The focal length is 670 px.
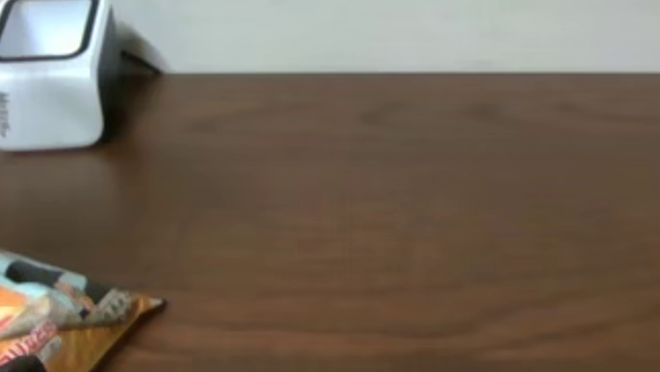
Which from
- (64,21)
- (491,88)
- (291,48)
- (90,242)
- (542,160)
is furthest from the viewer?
(291,48)

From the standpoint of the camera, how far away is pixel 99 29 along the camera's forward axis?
1.665ft

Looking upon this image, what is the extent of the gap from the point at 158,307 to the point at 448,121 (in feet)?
0.874

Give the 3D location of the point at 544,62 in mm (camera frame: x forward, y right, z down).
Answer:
(592, 197, -113)

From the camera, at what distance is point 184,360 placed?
32.0cm

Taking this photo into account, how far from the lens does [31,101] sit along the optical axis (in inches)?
18.96

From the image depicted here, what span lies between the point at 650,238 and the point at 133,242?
305 mm

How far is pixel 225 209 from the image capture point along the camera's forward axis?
1.397ft

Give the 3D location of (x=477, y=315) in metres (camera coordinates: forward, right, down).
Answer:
(0.332, 0.075, 0.065)

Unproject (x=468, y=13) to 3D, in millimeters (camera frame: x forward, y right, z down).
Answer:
(573, 123, -152)

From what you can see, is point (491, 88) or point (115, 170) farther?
point (491, 88)

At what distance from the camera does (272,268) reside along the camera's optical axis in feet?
1.225

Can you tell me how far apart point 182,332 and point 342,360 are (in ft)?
0.269

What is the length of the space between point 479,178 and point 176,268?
202 mm

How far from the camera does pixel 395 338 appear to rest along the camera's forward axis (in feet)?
1.060

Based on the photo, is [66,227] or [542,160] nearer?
[66,227]

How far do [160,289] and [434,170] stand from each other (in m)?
0.195

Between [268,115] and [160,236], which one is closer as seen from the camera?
[160,236]

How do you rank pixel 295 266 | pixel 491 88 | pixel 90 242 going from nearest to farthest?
pixel 295 266
pixel 90 242
pixel 491 88

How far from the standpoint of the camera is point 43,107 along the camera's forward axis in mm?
484

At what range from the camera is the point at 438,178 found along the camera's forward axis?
44.3 centimetres

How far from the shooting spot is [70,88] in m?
0.478

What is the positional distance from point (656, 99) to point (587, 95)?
0.057m
